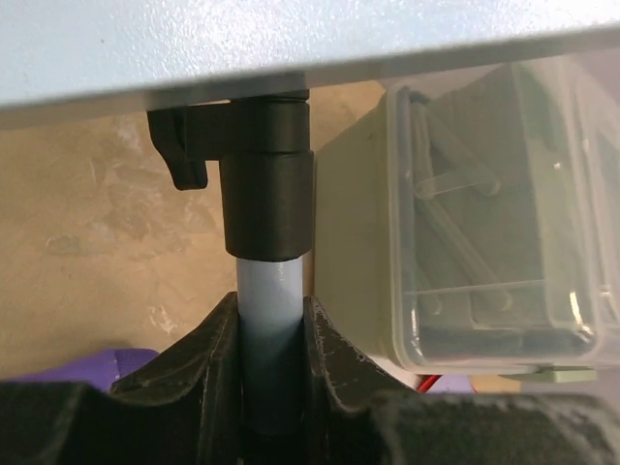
- How far does the spot at <416, 137> lie from the point of view of this shot?
1: 29.8 cm 2: 51.1 cm
- 1
- How far does the spot at <497, 273> lie from the point of view of this shot?
1: 23.8 cm 2: 12.2 cm 3: 6.3 cm 4: 46.2 cm
- 1
- How far does the spot at <321, 105> lie from the point of view of this shot?
1: 42.1 cm 2: 70.7 cm
- 1
